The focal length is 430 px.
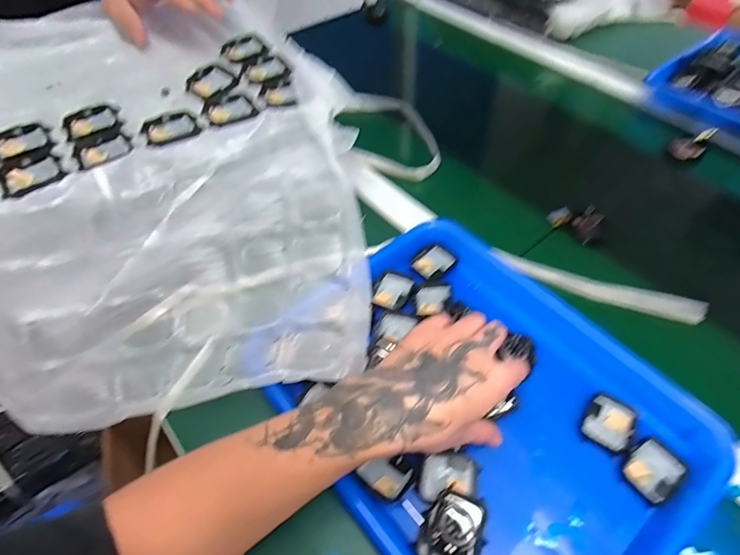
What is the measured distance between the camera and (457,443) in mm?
293

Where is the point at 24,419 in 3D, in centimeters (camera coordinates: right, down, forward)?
(-30.4, 12.6, 39.7)

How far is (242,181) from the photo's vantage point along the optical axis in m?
0.42

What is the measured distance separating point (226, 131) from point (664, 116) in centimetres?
59.3

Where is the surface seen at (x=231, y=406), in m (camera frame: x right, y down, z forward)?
(-0.112, 0.105, 0.355)

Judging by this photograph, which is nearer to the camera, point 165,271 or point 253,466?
point 253,466

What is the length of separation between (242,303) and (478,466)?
253 mm

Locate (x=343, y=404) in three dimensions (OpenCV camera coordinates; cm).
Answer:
(-1.6, 7.9, 26.8)

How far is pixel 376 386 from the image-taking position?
0.27m

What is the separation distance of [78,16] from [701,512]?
29.74 inches

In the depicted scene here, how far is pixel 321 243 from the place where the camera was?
41.8 cm

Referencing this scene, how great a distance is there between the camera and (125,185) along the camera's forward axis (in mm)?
354

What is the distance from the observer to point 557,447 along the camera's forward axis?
33.4 centimetres

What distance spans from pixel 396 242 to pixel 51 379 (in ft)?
1.12

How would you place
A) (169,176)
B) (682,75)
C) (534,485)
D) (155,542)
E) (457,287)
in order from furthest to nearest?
(682,75) > (457,287) > (169,176) > (534,485) > (155,542)

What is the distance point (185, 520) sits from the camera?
0.923 feet

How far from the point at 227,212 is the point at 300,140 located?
9.8 centimetres

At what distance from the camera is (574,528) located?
30.5 cm

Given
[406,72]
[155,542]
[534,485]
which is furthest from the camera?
[406,72]

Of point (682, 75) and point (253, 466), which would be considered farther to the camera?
point (682, 75)

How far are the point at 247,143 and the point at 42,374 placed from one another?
0.27 meters

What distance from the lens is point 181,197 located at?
0.39m
